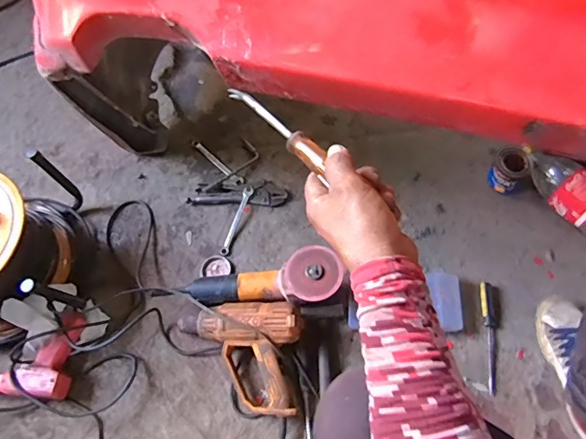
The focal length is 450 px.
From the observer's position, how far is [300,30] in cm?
45.8

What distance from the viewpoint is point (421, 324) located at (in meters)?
0.316

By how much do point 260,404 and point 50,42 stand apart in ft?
2.157

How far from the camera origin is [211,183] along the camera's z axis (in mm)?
1022

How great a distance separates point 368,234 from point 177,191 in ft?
2.566

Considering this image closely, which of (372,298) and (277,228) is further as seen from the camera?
(277,228)

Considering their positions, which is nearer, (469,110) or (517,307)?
(469,110)

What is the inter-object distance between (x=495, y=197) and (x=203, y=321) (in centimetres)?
65.3

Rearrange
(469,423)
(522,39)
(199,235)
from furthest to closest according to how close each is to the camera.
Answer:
(199,235)
(522,39)
(469,423)

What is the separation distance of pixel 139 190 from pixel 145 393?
445mm

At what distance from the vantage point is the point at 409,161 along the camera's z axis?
998 millimetres

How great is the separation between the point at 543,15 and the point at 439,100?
112mm

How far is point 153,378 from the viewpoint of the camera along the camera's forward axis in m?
0.854

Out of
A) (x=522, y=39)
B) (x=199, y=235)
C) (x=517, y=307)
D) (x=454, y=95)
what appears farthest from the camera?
(x=199, y=235)

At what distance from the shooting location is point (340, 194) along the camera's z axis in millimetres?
347

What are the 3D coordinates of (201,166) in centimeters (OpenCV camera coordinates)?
(-21.2, -12.4, 107.4)

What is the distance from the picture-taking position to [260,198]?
1.001m

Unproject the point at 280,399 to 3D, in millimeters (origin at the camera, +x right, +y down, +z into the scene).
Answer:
(-20, 312, 783)

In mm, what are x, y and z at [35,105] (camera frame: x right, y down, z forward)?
(-657, -292, 1210)

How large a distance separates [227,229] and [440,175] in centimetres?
48.2

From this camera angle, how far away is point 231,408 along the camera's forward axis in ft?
2.690

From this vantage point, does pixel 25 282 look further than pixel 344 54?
Yes

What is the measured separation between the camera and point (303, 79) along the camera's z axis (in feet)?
1.593
